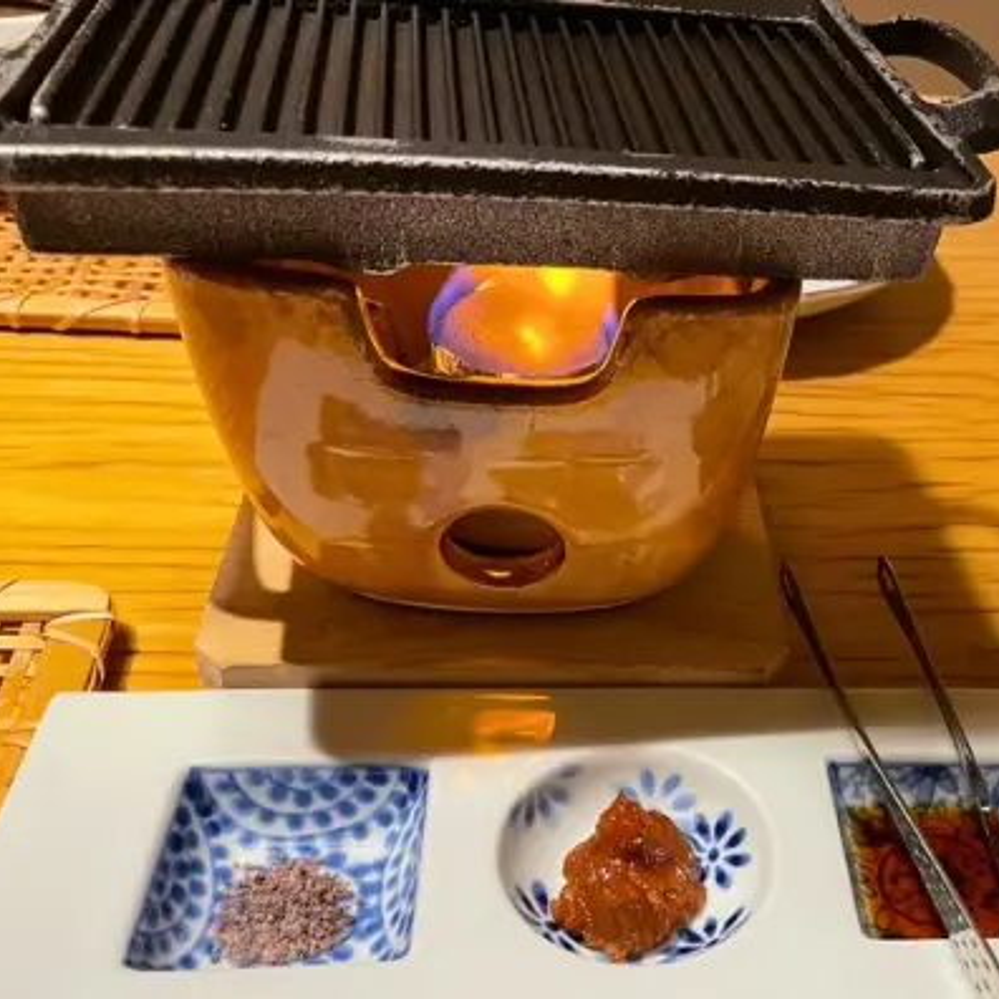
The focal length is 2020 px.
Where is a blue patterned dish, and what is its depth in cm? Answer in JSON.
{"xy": [281, 833], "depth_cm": 46.5}
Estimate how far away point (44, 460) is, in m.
0.551
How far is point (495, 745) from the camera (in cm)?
47.4
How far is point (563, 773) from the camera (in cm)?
47.4
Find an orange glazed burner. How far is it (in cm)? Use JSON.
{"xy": [488, 422], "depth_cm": 45.9}
